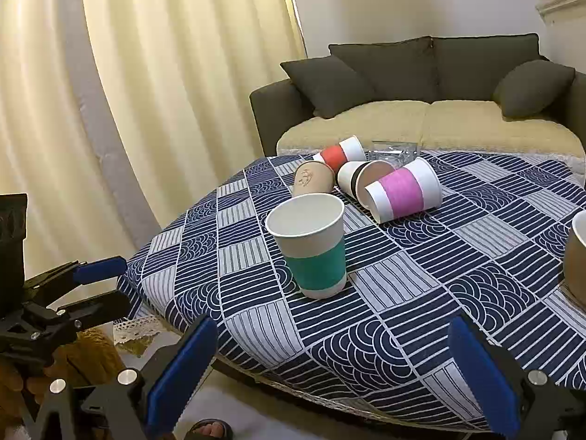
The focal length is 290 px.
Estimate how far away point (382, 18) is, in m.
1.17
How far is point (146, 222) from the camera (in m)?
0.85
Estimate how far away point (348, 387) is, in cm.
24.9
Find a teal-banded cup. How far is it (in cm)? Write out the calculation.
Position in the image: (301, 218)
Opposite edges: (294, 197), (344, 286)
Span in the image = √((344 − 294)² + (286 − 197)²) = 102 px
Real span ≈ 10.5 cm
Depth = focal length × real span ÷ span in the image = 290 × 10.5 ÷ 102 = 29.9 cm
